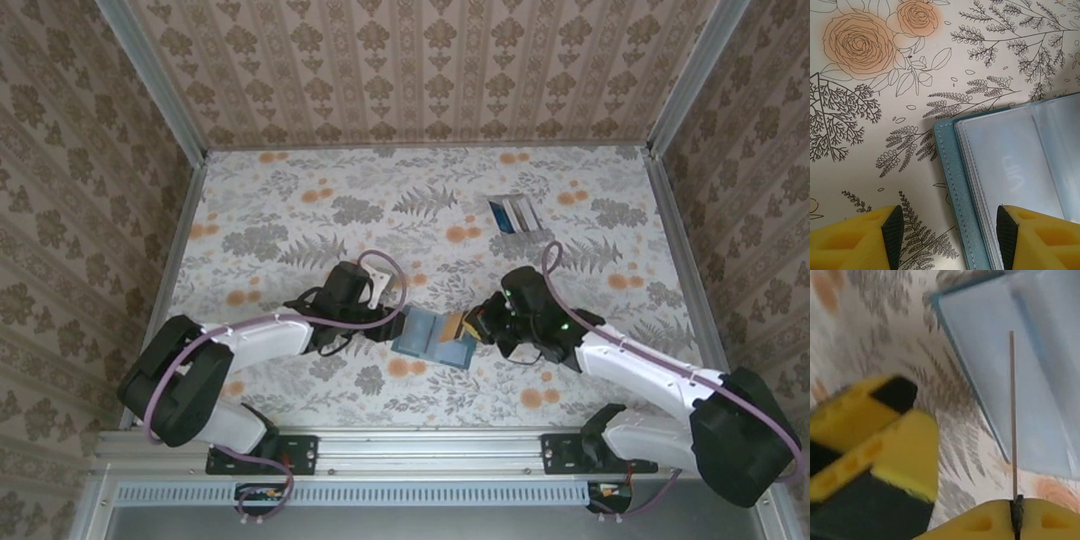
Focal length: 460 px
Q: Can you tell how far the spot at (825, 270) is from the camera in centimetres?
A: Approximately 35.1 cm
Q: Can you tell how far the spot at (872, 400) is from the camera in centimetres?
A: Approximately 26.0 cm
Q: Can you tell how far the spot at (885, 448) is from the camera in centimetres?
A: Approximately 20.9 cm
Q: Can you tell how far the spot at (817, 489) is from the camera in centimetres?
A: Approximately 21.2 cm
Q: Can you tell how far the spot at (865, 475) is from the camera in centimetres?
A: Approximately 20.1 cm
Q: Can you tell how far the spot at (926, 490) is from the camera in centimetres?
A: Approximately 21.3 cm
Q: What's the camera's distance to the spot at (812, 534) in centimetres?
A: Approximately 20.7 cm
